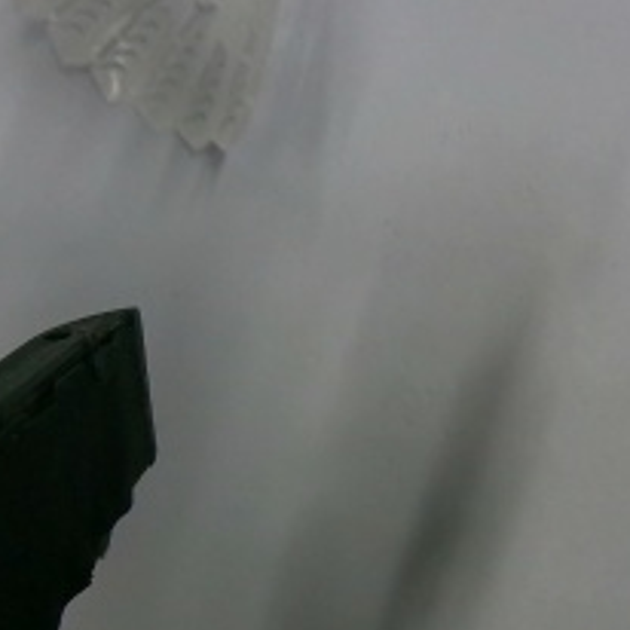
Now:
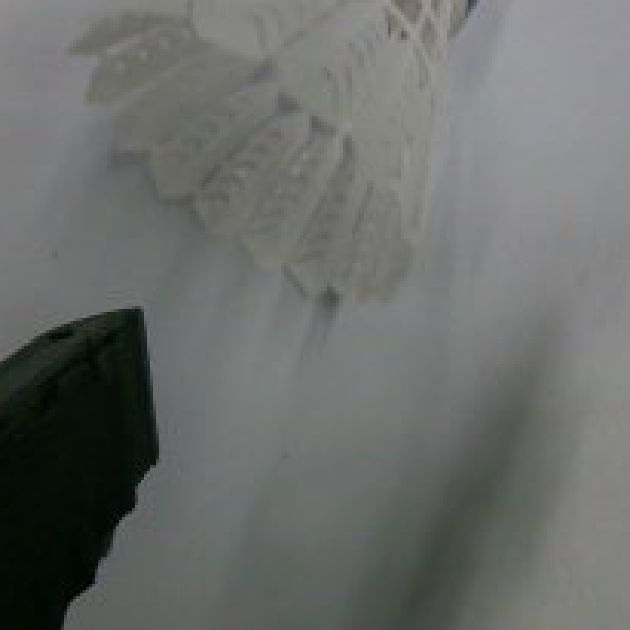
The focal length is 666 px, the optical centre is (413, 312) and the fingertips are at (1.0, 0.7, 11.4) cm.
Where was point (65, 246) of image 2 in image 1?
out of view
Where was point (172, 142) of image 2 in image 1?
[68, 12]
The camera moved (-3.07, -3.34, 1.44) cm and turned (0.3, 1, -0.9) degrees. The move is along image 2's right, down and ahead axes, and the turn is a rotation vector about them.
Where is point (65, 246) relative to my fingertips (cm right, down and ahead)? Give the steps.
Same point in image 1: out of view, so can't triangulate
Depth ≈ 13.5 cm
Right of the camera = (x - centre x) × depth / focal length = (65 - 413) × 13.5 / 666 = -7.1 cm
Down from the camera = (y - centre y) × depth / focal length = (246 - 312) × 13.5 / 666 = -1.3 cm
Offset = (right, down, depth) - fingertips = (-7.1, -1.3, 13.5) - (1.0, 0.7, 11.4) = (-8.1, -2.0, 2.1) cm
Would the fingertips close on that exact spot? no
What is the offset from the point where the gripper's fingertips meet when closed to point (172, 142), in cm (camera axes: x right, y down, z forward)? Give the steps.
Same point in image 1: (68, 12)
Lens distortion: small
Corrected for the turn = (68, 12) rotated by (-0.3, -1, 0.9) degrees = (59, 8)
Shift in y = 8 - 142 = -134 px
Pixels from centre = 8 - 312 = -304 px
Depth = (focal length × move down - pixels from centre × move ahead) / shift = (666 × (-3.34) - (-304) × 1.44) / (-134) = (-2224.44 - (-437.76)) / (-134) = -1786.68 / (-134) = 13.3 cm
Right of the camera = (x - centre x) × depth / focal length = (172 - 413) × 13.3 / 666 = -4.8 cm
Down from the camera = (y - centre y) × depth / focal length = (142 - 312) × 13.3 / 666 = -3.4 cm
Offset = (right, down, depth) - fingertips = (-4.8, -3.4, 13.3) - (1.0, 0.7, 11.4) = (-5.8, -4.1, 1.9) cm
Would the fingertips close on that exact spot? no
